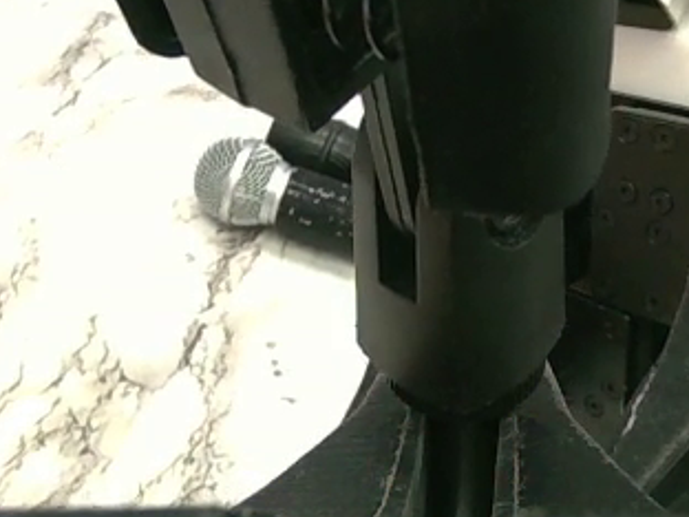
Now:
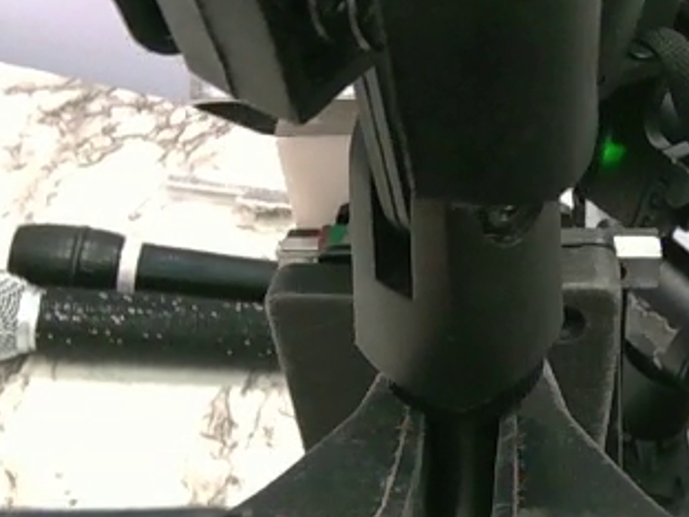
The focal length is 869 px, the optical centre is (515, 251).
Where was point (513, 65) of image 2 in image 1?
moved
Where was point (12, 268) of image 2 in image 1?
[270, 142]
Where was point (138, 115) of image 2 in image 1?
hidden
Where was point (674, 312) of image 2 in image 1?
out of view
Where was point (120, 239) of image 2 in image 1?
hidden
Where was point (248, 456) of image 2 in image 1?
hidden
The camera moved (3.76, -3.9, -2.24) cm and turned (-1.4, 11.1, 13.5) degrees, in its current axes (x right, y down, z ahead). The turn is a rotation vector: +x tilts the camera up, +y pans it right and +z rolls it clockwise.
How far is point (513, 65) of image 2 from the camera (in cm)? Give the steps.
Same point in image 1: it moved, so can't triangulate
Depth by eye: about 6.3 cm
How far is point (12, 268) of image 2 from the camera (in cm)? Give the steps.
Same point in image 1: (270, 142)
Lens distortion: small
With the camera's turn undone = (270, 142) rotated by (1.4, -11.1, -13.5) degrees = (52, 197)
Shift in y = 197 - 268 = -71 px
Pixels from centre = 197 - 251 = -54 px
Depth = (focal length * move down - pixels from centre * move ahead) / shift = (869 * (-3.9) - (-54) * (-2.24)) / (-71) = (-3389.1 - 120.96) / (-71) = -3510.06 / (-71) = 49.4 cm
